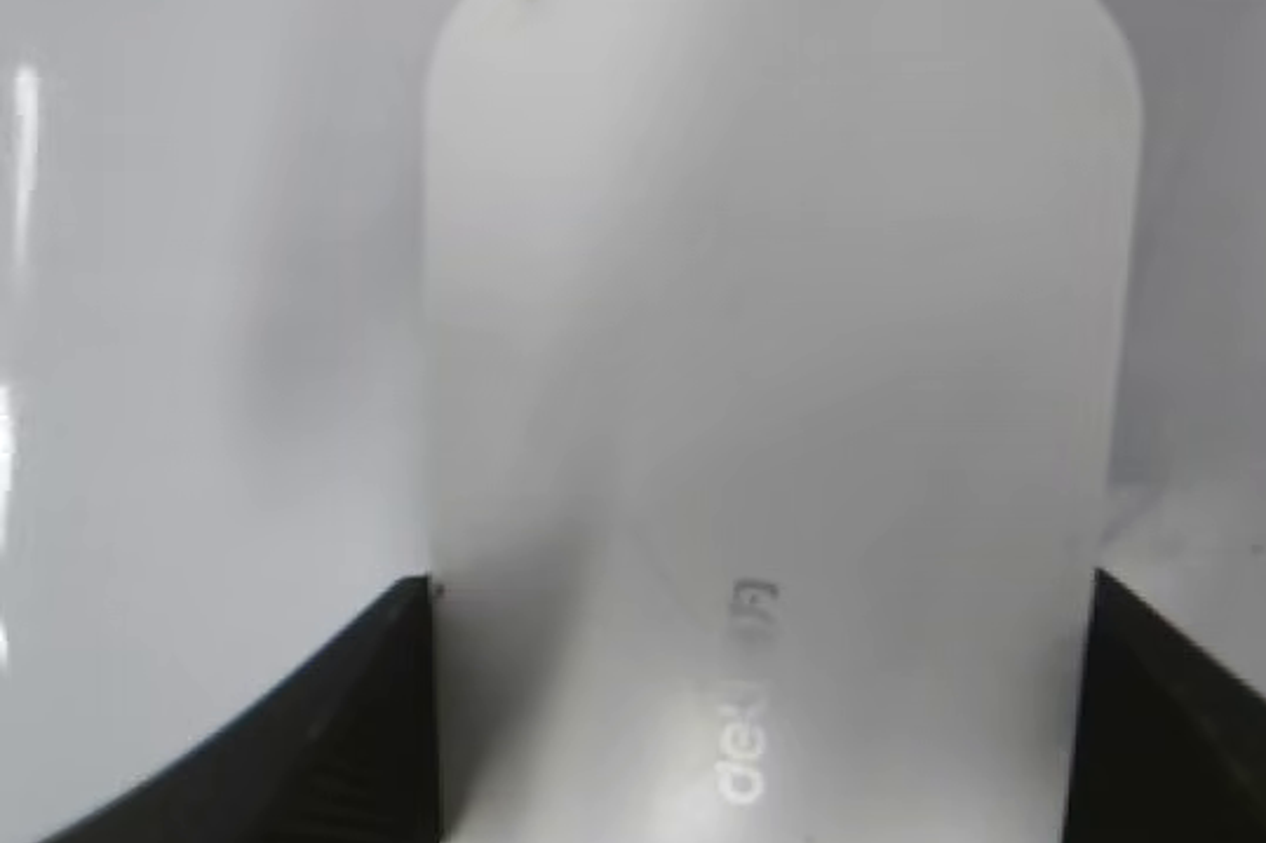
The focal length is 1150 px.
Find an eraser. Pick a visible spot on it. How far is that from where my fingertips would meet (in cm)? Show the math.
Where the fingertips would meet: at (745, 652), depth ≈ 12.1 cm
Eraser: at (776, 430), depth ≈ 10.4 cm
Ahead = object depth − fingertip depth = 10.4 − 12.1 = -1.7 cm
Right of the fingertips ≈ 0.3 cm
Down from the fingertips ≈ -2.4 cm
Total distance = √(ahead² + right² + down²) = √((-1.7)² + 0.3² + (-2.4)²) = 3.0 cm
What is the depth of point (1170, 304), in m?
0.127
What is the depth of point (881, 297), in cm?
10.1
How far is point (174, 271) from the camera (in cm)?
13.1
